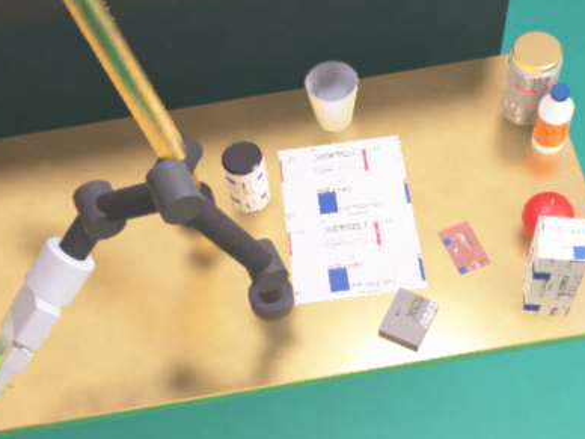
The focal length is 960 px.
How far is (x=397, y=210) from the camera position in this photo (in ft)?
5.208

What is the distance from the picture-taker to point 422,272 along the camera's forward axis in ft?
5.002

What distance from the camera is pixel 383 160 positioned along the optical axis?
1640 mm

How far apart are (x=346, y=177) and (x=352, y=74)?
0.174 metres

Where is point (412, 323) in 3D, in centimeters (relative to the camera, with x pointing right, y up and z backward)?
(18.3, -15.8, -145.0)

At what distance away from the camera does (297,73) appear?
6.611 ft

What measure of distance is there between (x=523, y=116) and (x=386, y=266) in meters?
0.359

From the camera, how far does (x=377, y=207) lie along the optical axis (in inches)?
62.73

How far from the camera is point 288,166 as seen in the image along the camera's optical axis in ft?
5.412

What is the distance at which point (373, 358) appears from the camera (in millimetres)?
1456

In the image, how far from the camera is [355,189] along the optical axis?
1615mm

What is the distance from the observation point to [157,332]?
4.947 ft

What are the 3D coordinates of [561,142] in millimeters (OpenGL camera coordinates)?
(451, 129, -1605)

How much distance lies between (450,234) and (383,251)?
0.367 ft

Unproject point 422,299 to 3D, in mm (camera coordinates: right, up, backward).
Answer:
(201, -123, -1470)
